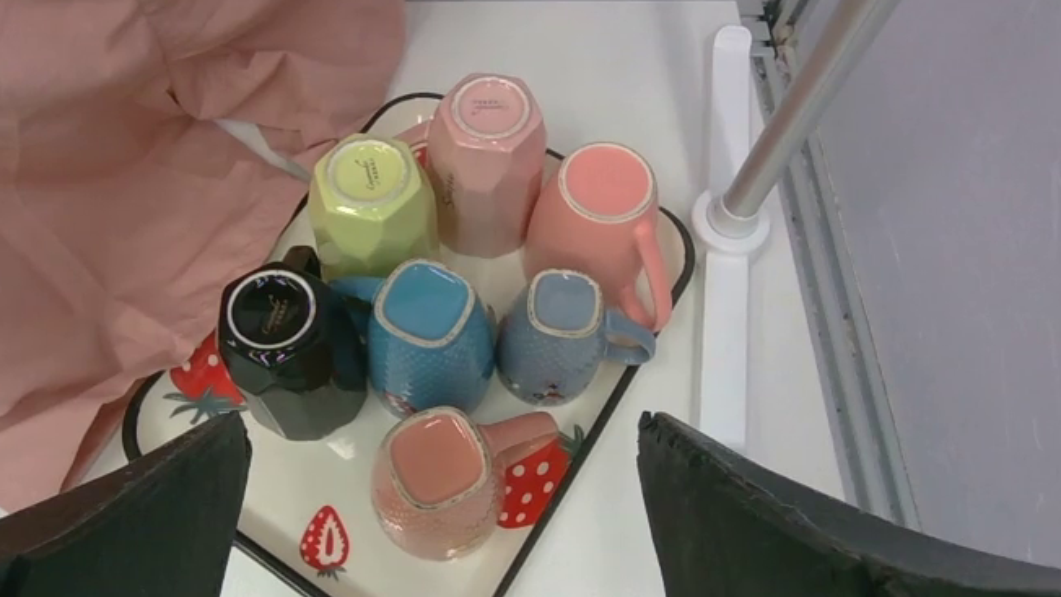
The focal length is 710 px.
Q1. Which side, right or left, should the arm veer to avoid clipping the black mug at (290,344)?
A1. right

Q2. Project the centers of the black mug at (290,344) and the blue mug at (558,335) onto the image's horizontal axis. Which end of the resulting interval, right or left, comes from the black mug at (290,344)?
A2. left

